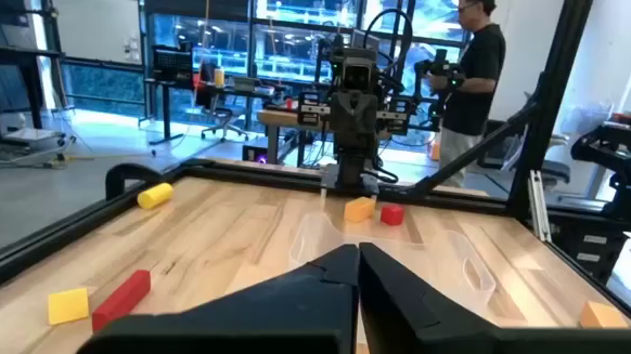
Along the hand's up/down axis, how far is the red wedge block at (120, 302) from the gripper's pointing line (inches)? Round it. Reply in plain English.
To line the gripper up with the red wedge block at (120, 302) in its own frame, it must move 6 inches down.
How far forward, along the gripper's axis, is the yellow block at (67, 303) from the tips of the jaws (inches)? Round it. Reply in plain English.
Moving straight along its axis, the tool tip reaches the level of the yellow block at (67, 303) after 7 inches.
How much do the fingers need to go left or right to get in line with the red wedge block at (120, 302) (inches)? Round it. Reply in plain English.
To be in line with the red wedge block at (120, 302), the fingertips should slide 8 inches to the left.
